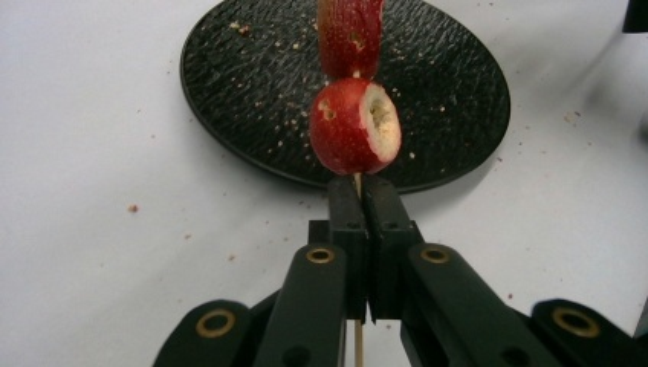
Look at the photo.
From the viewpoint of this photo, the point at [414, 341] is 0.070 m away.
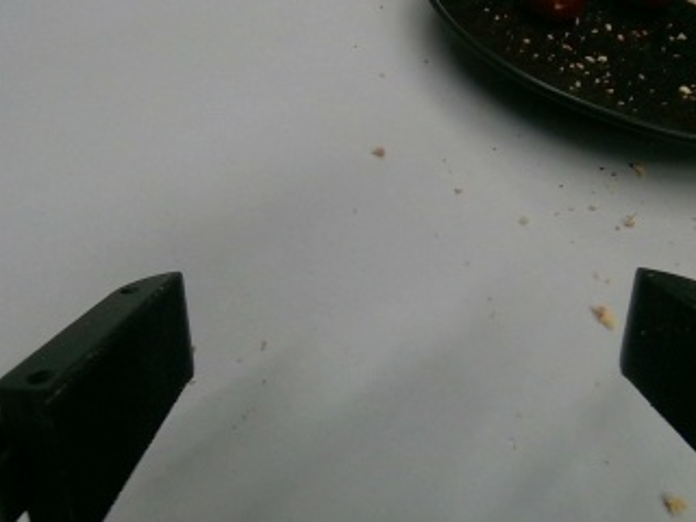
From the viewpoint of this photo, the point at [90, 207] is 0.155 m away.
